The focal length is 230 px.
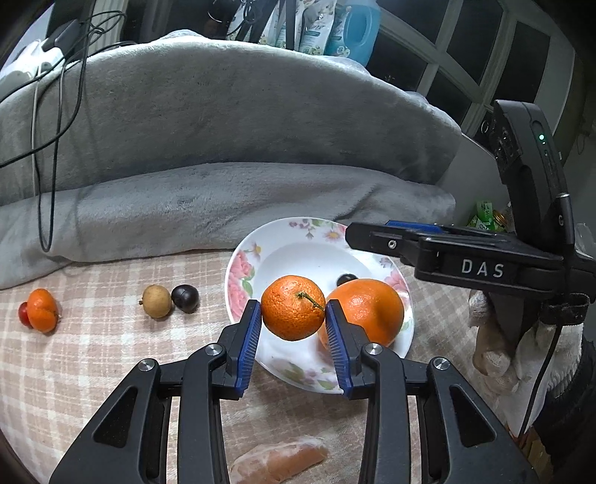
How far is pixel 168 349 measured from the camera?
15.4cm

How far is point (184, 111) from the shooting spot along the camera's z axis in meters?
0.164

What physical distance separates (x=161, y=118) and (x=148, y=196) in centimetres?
7.4

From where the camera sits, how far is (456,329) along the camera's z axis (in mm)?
233

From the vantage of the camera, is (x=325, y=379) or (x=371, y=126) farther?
(x=371, y=126)

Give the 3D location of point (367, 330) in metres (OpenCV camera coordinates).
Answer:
(0.051, 0.057, 0.144)

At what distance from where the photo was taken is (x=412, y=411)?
0.521ft

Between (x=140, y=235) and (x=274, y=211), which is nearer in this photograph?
(x=140, y=235)

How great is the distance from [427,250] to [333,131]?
0.200 meters

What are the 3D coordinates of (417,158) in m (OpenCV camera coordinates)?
(0.199, -0.143, 0.308)

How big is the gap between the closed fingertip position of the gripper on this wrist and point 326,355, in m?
0.078

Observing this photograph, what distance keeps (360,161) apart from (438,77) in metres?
1.382

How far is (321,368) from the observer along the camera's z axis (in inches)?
6.21

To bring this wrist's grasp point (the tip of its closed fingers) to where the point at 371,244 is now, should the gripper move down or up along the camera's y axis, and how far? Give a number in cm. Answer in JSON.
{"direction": "up", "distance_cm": 3.7}

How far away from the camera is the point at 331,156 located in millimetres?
264

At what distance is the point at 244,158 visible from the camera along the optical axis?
0.228m

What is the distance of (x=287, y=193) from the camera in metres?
0.243

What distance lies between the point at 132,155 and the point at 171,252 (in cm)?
10.9

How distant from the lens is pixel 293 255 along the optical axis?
23.7cm

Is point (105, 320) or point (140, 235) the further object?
point (140, 235)

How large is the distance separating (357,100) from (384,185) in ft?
0.411

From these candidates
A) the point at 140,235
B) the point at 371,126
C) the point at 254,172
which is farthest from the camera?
the point at 371,126

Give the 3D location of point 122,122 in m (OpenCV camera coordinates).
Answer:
(-0.156, -0.114, 0.142)

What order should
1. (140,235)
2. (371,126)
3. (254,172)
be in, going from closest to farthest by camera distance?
(140,235) < (254,172) < (371,126)

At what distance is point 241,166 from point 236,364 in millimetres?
193

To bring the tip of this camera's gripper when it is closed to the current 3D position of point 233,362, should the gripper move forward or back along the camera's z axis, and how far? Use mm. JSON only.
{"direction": "back", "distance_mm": 59}

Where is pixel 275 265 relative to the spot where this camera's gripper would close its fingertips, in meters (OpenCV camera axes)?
(-0.017, -0.017, 0.092)
